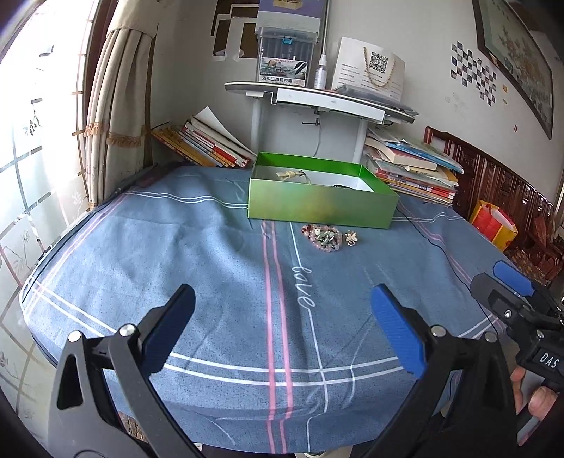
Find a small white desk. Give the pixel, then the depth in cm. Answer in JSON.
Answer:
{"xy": [317, 98], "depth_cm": 39.3}

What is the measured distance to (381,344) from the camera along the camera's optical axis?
183 mm

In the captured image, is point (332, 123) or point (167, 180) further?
point (332, 123)

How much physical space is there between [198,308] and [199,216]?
19.5cm

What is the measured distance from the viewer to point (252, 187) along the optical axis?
342 millimetres

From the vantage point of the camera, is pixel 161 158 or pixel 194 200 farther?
pixel 161 158

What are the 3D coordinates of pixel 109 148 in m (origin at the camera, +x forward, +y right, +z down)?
(0.320, -0.354, -0.154)

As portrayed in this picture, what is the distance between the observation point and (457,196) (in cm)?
80.2

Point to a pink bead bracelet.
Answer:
(323,237)

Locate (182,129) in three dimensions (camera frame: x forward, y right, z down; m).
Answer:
(0.519, -0.276, -0.262)

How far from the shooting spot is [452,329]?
190 mm

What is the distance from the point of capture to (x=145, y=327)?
66mm

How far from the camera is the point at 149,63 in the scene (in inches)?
14.26

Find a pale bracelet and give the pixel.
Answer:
(287,174)

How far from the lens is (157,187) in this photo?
44.6 cm

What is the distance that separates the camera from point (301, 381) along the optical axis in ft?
0.489

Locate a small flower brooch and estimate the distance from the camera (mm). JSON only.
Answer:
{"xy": [351, 237], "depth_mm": 339}

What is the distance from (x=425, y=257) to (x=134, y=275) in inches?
18.04

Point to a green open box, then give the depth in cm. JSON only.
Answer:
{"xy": [323, 208], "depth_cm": 36.7}

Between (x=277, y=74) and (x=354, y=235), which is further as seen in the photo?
(x=277, y=74)

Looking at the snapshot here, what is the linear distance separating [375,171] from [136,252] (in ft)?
2.033

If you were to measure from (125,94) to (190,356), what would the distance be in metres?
0.487
